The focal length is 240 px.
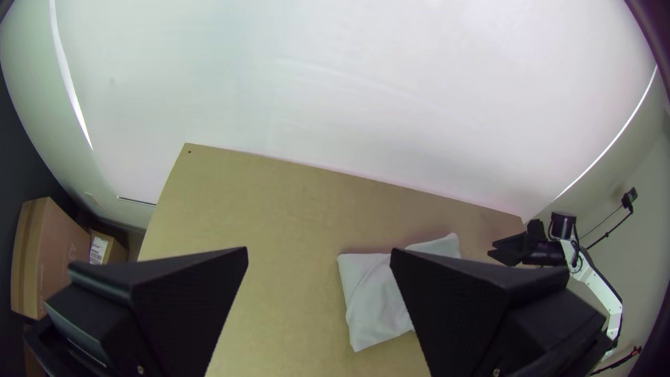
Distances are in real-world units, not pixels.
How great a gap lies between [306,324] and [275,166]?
347 mm

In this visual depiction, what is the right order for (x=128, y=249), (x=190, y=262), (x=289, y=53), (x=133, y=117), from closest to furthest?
(x=190, y=262)
(x=289, y=53)
(x=133, y=117)
(x=128, y=249)

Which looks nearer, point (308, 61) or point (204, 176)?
point (308, 61)

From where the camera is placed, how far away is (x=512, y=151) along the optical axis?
523mm

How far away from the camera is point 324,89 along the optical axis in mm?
430

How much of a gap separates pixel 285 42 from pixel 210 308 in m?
0.41

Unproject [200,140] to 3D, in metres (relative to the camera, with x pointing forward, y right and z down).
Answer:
(0.526, -0.288, -0.123)

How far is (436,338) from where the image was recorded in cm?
6.3

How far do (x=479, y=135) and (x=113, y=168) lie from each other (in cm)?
111.5

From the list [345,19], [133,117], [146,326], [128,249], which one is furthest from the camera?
[128,249]

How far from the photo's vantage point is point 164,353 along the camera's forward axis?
42 millimetres

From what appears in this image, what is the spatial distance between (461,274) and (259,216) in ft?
1.46

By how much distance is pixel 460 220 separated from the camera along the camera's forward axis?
624mm

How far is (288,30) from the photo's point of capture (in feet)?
1.09

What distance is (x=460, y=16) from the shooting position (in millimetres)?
278

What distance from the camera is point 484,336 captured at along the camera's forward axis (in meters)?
0.04

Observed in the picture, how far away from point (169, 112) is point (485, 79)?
2.269ft

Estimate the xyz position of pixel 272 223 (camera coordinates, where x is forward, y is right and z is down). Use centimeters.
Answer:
(47.0, -9.3, 6.3)

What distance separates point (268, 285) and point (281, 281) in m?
0.03

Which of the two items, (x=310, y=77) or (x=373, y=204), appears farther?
(x=373, y=204)

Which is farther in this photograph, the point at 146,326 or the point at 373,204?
the point at 373,204

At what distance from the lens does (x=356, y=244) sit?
0.49 metres

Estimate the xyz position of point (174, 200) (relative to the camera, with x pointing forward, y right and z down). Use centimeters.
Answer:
(43.1, -29.9, 1.9)
